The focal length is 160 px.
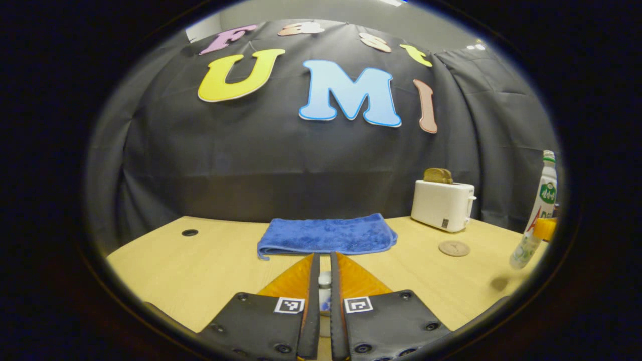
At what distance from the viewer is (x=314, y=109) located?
474 mm

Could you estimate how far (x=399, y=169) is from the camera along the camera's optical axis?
544 millimetres

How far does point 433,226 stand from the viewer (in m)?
0.45

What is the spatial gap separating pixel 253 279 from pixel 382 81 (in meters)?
0.82

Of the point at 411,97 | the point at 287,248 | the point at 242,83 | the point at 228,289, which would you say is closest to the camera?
the point at 228,289

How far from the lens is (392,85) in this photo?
0.51 meters

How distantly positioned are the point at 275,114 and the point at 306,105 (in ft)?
0.36

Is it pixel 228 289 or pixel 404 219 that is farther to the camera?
pixel 404 219

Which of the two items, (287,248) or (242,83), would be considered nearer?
(287,248)

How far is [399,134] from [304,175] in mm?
397

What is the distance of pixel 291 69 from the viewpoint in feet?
1.48

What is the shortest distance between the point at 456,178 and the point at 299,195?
74.7 centimetres

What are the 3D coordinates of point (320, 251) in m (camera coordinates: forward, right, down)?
(0.327, 0.000, 0.174)

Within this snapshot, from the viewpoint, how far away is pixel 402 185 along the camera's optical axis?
555 millimetres

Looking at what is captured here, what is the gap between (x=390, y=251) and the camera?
0.33 m

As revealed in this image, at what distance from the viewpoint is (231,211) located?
49.4 centimetres

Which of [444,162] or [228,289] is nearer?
[228,289]

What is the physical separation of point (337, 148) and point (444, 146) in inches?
21.36

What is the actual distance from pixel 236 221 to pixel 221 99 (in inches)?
20.21

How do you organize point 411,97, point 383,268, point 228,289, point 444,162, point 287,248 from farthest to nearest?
point 444,162, point 411,97, point 287,248, point 383,268, point 228,289

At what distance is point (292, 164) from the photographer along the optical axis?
0.49 metres

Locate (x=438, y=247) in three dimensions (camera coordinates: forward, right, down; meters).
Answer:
(0.302, 0.309, 0.193)

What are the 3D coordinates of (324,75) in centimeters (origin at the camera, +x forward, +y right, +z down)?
(46.8, 1.5, -45.1)
